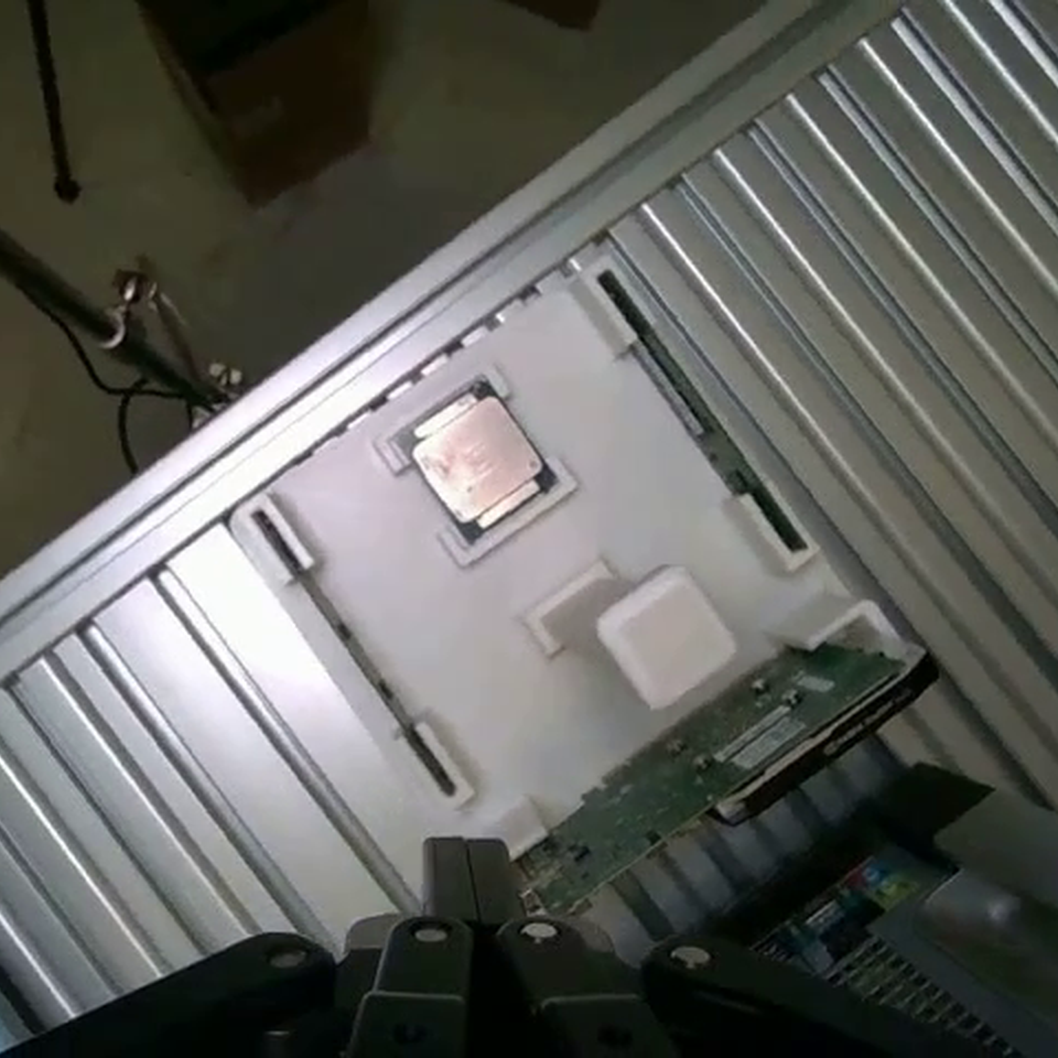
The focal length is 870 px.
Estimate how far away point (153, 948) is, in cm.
36.7
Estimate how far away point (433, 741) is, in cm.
33.8
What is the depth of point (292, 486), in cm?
36.6
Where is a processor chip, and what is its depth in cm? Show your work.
Position in the image: (483, 468)
Edges: (443, 410), (511, 510)
Span in the image = sqrt((511 - 443)^2 + (510 - 410)^2) = 121 px
Real span ≈ 4.9 cm
Depth = focal length * real span / span in the image = 870 * 4.9 / 121 = 35.2 cm
